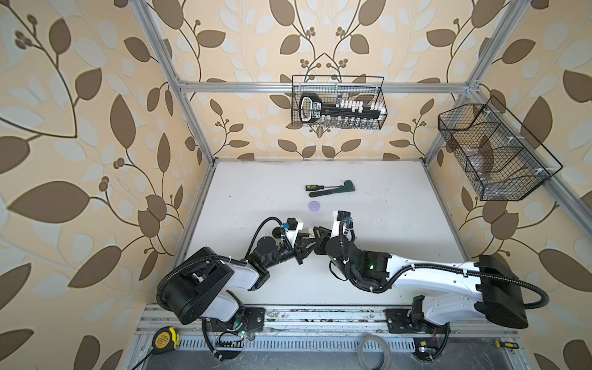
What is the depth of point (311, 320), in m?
0.763
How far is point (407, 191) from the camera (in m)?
1.102
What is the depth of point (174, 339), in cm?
69.5
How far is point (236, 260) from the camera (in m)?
0.564
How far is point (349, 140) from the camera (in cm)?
116.2
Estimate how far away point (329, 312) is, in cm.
77.3
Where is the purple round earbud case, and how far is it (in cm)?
(314, 205), 104.0 cm
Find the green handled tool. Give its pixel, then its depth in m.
(318, 190), 1.091 m
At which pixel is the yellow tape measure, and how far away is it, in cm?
(165, 339), 69.4 cm
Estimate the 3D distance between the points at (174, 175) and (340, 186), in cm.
73.1
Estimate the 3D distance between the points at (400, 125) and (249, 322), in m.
1.035
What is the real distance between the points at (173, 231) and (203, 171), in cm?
43.5
